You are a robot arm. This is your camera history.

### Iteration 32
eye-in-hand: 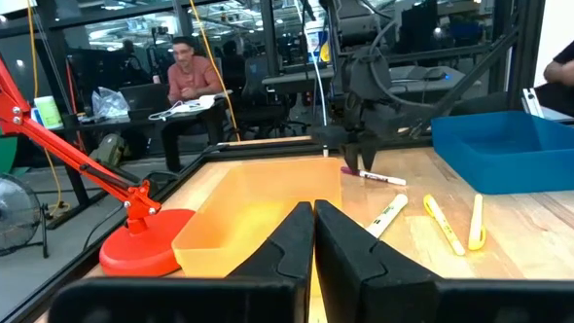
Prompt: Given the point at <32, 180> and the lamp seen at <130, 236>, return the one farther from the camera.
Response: The point at <32, 180>

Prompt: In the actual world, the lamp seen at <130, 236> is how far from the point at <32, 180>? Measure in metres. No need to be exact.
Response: 4.2 meters

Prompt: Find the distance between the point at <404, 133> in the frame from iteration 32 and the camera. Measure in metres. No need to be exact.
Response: 0.8 meters


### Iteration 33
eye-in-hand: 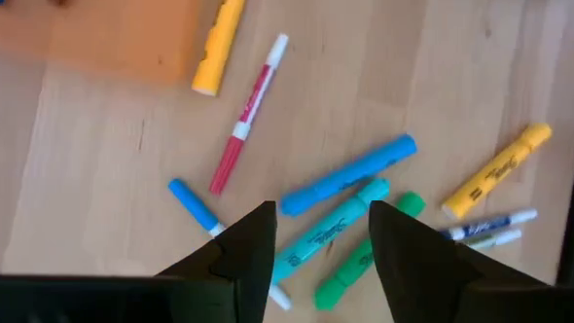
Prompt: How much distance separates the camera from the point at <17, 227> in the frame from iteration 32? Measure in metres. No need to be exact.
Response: 2.2 meters

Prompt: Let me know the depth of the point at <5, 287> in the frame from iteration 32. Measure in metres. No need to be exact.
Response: 1.8 meters


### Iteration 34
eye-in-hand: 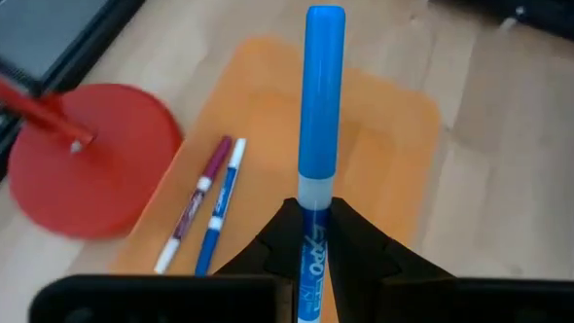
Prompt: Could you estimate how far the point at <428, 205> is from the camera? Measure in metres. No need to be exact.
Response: 0.3 meters

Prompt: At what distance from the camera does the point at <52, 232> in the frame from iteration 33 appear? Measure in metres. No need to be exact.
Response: 0.2 meters


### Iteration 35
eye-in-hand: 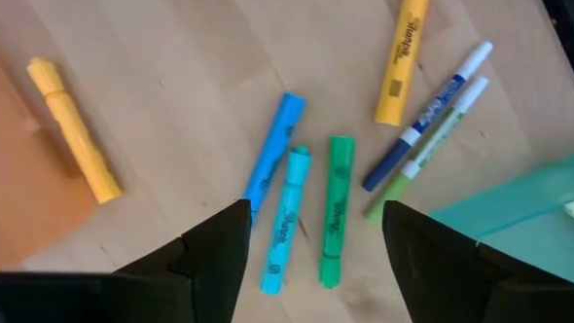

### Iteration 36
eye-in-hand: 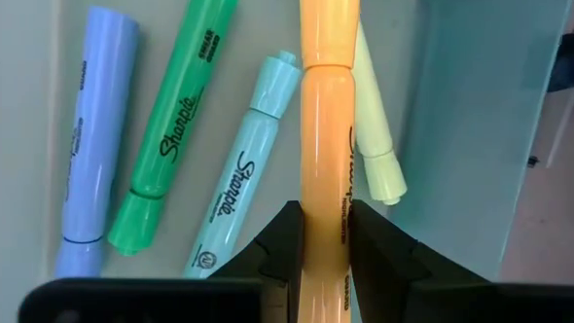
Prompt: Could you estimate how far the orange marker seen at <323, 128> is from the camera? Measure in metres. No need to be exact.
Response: 0.1 meters

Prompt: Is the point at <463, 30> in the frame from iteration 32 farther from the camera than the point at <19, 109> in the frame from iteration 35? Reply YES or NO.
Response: YES

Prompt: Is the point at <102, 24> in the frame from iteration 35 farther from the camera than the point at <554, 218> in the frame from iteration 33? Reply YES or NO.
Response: NO

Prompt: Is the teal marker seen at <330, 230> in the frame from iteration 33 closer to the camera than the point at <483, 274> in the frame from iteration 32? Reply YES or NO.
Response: YES

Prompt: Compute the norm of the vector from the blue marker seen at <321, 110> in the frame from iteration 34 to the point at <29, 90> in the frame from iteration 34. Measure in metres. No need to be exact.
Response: 0.2 meters

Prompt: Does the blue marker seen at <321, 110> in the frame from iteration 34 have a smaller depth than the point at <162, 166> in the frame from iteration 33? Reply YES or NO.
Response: YES

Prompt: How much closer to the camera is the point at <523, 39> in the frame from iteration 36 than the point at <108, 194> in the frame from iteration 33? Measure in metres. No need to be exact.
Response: 0.1 meters

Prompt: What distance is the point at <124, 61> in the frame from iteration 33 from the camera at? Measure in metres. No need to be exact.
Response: 0.2 meters

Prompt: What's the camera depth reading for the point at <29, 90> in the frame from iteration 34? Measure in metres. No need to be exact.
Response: 0.2 meters

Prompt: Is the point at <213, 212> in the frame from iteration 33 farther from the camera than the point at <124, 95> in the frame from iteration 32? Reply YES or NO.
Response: NO

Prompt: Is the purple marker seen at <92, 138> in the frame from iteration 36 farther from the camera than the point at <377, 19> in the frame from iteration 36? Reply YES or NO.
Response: NO

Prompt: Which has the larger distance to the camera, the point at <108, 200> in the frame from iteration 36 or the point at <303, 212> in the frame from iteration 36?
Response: The point at <108, 200> in the frame from iteration 36

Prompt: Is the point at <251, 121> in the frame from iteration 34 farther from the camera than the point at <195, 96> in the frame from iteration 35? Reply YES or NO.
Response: YES

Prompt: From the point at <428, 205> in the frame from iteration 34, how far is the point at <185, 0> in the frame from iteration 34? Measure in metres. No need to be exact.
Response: 0.4 meters

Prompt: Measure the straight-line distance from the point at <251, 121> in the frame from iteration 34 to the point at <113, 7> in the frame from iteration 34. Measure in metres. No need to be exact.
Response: 0.2 meters

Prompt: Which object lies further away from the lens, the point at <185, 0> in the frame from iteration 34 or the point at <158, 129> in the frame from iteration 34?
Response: The point at <185, 0> in the frame from iteration 34

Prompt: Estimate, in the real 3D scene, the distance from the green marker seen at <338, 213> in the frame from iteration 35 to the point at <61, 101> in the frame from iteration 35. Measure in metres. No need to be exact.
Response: 0.2 meters

